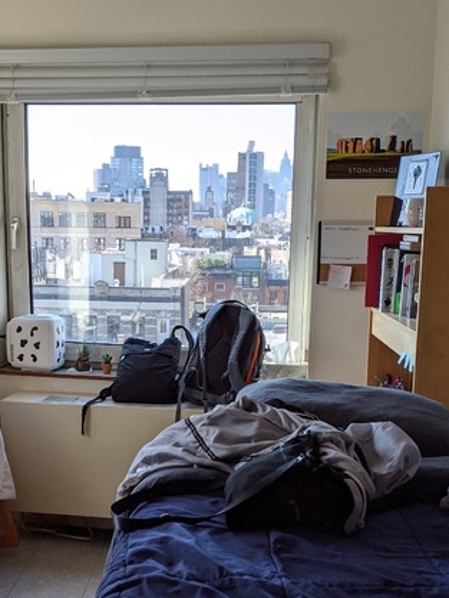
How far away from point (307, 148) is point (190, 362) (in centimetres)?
105

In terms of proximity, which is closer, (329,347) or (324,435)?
(324,435)

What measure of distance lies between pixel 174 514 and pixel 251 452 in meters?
0.33

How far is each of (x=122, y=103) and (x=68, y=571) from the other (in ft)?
6.63

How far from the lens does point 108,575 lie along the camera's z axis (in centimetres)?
154

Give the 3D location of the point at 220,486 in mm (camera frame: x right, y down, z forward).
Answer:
(-10, 441, 2026)

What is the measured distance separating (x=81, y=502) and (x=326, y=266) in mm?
1476

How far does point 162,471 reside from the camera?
6.68 feet

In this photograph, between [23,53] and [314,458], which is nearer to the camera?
[314,458]

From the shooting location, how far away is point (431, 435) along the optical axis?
7.50 feet

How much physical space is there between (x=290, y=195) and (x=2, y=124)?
4.38 ft

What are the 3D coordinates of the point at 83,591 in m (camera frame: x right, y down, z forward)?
(-0.54, 1.13, 3.28)

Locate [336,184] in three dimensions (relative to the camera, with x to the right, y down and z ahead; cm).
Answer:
(46, -47, 376)

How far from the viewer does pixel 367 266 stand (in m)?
3.57

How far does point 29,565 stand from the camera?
3.51 metres

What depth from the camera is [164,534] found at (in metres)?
1.70

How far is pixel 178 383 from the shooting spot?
12.3 ft

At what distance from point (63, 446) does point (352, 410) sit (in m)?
1.74

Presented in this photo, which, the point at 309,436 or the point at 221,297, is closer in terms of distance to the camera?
the point at 309,436

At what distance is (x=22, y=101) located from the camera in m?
3.84

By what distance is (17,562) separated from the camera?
3530 millimetres
